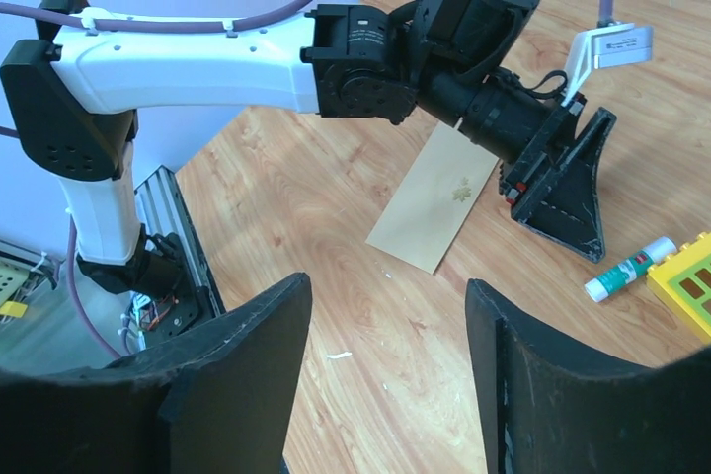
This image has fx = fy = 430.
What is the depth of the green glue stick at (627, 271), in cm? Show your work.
Physical size ≈ 8.3 cm
Edges: (589, 295), (672, 243)
Size in pixels = sqrt((672 - 589)^2 + (295 - 243)^2) = 98 px
Distance = focal length * physical size / size in pixels = 430 * 8.3 / 98 = 36.4 cm
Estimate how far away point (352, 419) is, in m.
0.441
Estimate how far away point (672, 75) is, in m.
0.459
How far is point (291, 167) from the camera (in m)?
0.673
